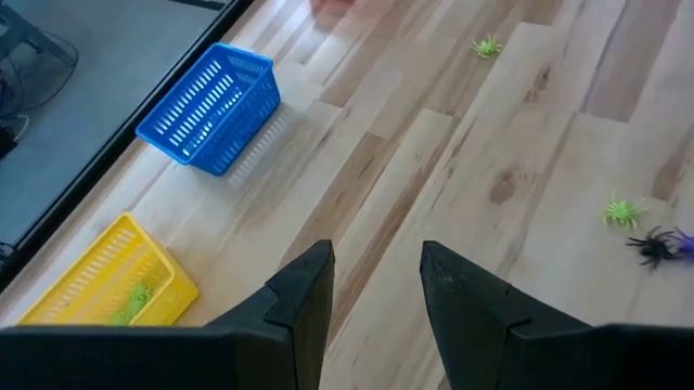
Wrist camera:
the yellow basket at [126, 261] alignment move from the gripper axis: left 24.9 centimeters and down 13.6 centimeters
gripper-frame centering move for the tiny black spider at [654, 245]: right 21.4 centimeters and down 6.5 centimeters
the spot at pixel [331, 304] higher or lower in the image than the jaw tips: lower
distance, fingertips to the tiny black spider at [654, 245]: 26.1 centimeters
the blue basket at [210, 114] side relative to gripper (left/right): left
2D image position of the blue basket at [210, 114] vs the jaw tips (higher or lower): higher
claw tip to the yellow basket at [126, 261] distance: 36.4 centimeters
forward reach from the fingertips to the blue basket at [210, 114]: 37.9 centimeters
